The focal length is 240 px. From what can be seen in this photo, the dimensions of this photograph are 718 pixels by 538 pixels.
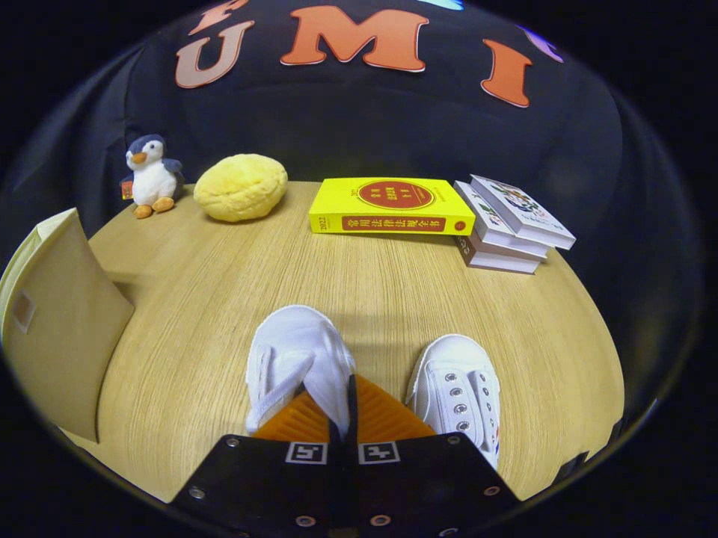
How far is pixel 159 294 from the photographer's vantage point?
253 mm

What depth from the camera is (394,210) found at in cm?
35.7

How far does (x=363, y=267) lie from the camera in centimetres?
32.6

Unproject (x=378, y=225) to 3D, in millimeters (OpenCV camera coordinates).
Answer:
(29, -76, 366)

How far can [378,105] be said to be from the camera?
0.476 meters

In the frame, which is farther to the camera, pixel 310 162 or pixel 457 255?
pixel 310 162

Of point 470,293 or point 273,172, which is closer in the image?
point 470,293

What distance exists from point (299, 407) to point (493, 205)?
44.5 centimetres

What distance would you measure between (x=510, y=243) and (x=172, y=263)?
52.3 centimetres

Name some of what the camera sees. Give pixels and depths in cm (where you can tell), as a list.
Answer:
- beige storage box [58,321]
- penguin plush [152,175]: 36.7 cm
- yellow round plush [241,186]: 34.3 cm
- thick yellow book [389,205]: 36.8 cm
- wooden table [208,299]: 26.1 cm

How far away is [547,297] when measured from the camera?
31.3 cm

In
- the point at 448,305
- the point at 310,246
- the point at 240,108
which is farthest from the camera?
the point at 240,108

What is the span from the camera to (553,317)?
282mm

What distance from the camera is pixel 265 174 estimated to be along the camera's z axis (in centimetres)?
36.1

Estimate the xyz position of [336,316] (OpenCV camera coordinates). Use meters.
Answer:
(-0.025, 0.060, 0.265)

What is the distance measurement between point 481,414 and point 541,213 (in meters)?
0.416

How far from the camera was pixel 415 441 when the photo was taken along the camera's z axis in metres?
0.067

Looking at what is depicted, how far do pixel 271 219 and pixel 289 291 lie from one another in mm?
187
